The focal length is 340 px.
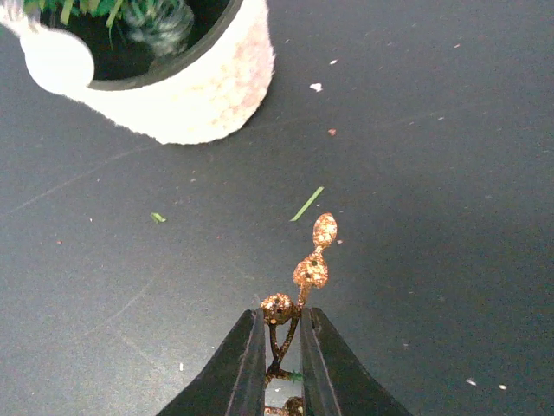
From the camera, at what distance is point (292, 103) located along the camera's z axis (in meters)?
0.189

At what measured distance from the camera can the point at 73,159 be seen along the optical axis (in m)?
0.208

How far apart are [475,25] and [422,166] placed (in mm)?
86

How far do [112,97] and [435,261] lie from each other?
156 millimetres

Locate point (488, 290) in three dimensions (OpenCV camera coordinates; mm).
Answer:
(95, 36, 149)

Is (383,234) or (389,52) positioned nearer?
(383,234)

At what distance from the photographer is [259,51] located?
0.154 meters

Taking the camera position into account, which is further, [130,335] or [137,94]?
[130,335]

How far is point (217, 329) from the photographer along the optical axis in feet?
0.546

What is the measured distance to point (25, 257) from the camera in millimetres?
197

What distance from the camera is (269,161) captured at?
18.3 centimetres

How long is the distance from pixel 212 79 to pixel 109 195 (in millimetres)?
103

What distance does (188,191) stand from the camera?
7.39 inches

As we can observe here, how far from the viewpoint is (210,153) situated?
7.51 inches

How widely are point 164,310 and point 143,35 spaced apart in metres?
0.137

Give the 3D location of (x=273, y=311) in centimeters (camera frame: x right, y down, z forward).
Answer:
(0.0, 3.0, 9.9)

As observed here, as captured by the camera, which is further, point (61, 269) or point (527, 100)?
point (61, 269)
